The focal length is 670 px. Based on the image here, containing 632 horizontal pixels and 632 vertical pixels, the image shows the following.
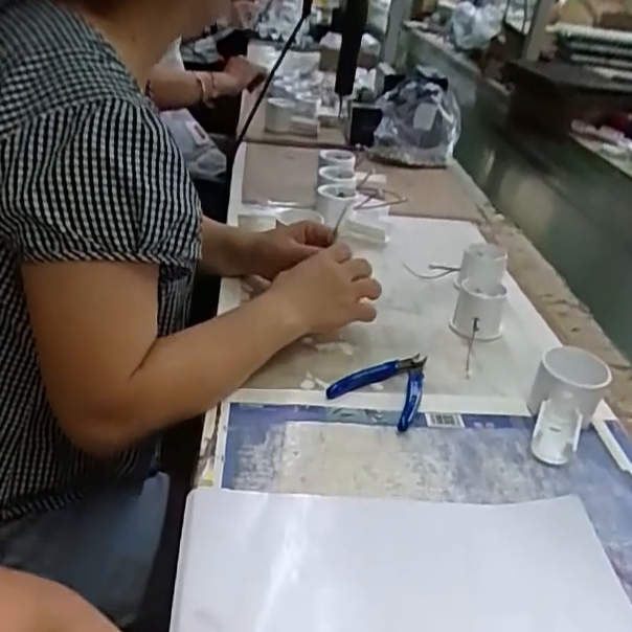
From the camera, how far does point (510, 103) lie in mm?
2138

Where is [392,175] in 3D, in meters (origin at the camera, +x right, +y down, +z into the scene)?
(0.138, -0.252, 1.190)

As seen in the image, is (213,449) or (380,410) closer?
(213,449)

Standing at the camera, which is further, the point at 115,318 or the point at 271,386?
the point at 271,386

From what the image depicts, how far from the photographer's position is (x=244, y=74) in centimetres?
132.0

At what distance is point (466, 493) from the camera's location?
514mm

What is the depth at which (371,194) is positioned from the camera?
3.197 ft

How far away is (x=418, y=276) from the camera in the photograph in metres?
0.83

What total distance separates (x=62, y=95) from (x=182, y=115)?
2.799 ft

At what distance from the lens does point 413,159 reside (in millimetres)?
1230

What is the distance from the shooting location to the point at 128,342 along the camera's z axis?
0.50 m

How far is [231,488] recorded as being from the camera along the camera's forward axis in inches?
19.09

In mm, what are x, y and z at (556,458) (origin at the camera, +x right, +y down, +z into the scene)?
(198, 118, 548)

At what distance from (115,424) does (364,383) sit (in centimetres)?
22.9

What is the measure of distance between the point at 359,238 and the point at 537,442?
45.0 cm

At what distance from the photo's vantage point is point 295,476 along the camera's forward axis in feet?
1.65

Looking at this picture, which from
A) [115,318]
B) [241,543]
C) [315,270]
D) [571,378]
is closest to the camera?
[241,543]

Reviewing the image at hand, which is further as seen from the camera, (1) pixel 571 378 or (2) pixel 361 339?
(2) pixel 361 339

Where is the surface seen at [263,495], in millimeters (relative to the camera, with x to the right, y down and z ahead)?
(-38, 129, 477)

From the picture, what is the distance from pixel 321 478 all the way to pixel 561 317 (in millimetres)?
440

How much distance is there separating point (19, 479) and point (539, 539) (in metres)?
0.45

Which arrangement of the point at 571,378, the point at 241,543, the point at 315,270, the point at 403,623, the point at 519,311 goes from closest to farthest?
the point at 403,623 → the point at 241,543 → the point at 571,378 → the point at 315,270 → the point at 519,311

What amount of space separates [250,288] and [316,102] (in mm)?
849
